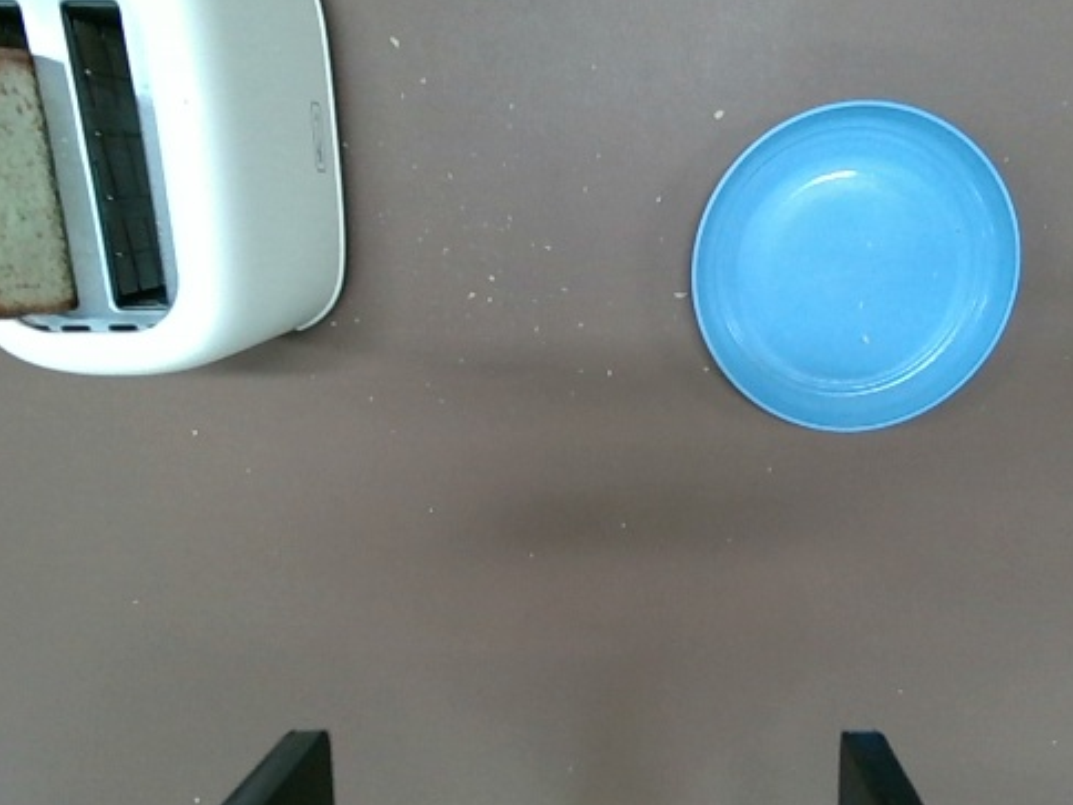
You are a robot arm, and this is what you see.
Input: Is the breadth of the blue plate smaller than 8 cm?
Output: No
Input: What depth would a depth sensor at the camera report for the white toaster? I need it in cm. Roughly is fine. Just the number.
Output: 36
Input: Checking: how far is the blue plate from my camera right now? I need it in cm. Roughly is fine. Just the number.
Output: 54
